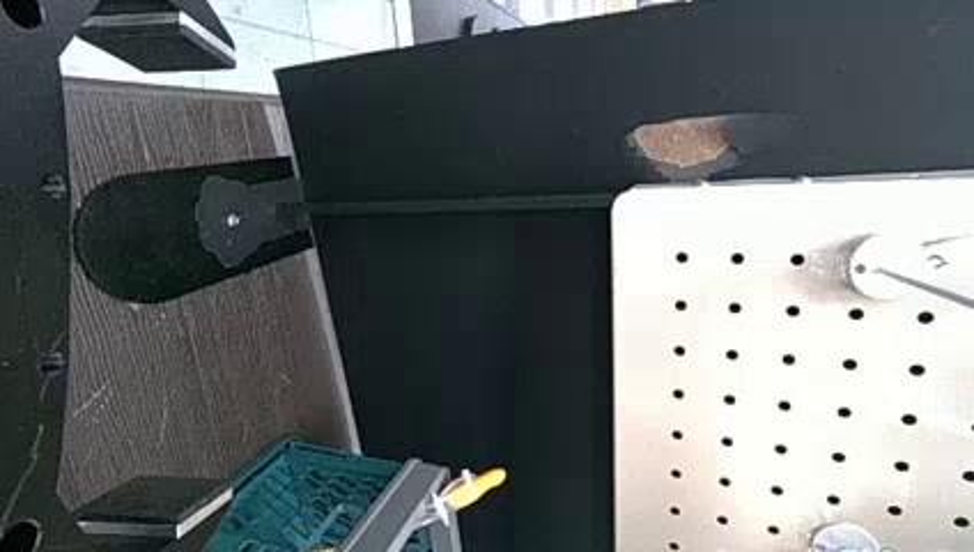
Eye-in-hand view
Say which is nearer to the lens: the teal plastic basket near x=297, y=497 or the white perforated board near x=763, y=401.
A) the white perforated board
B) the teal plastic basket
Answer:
A
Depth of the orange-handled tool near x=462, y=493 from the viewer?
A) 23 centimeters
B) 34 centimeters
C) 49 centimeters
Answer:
B
